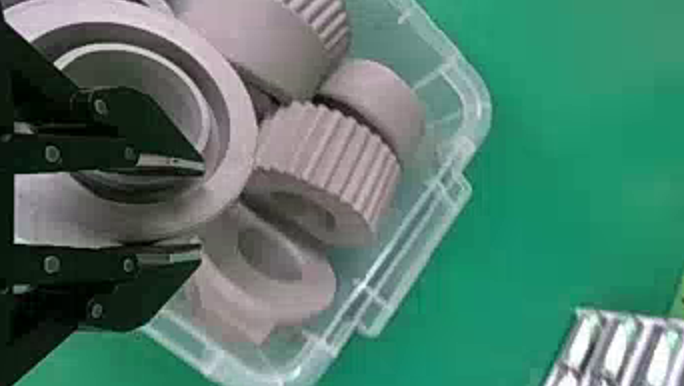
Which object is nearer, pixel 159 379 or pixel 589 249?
pixel 159 379

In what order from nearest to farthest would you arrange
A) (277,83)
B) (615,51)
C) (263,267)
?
(277,83) → (263,267) → (615,51)

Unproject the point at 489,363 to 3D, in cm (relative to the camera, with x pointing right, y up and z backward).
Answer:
(16.3, -18.9, -45.9)

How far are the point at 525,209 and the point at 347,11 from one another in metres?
0.316

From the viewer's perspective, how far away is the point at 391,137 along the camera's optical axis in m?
0.341

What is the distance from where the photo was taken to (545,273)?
1.657 ft

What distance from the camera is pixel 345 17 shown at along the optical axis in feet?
1.124

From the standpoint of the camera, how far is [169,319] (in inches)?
9.21

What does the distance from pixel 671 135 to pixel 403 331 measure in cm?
54.2

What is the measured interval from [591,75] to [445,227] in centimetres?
43.0

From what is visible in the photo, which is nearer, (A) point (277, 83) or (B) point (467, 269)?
(A) point (277, 83)

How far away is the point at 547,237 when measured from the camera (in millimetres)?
514

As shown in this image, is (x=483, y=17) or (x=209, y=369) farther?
(x=483, y=17)

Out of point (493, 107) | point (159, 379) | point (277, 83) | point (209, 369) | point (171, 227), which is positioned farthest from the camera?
point (493, 107)

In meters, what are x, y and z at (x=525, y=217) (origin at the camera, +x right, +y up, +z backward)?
(0.222, -0.029, -0.506)

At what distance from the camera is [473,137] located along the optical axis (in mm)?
322

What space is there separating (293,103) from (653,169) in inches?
23.21

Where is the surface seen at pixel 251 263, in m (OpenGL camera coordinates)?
(-0.063, -0.050, -0.309)

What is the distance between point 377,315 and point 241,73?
0.173 meters

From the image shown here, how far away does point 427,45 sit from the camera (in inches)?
12.93

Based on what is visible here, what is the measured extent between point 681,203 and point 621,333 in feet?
1.032

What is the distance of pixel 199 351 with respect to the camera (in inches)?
9.38

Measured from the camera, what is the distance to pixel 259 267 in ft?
1.020
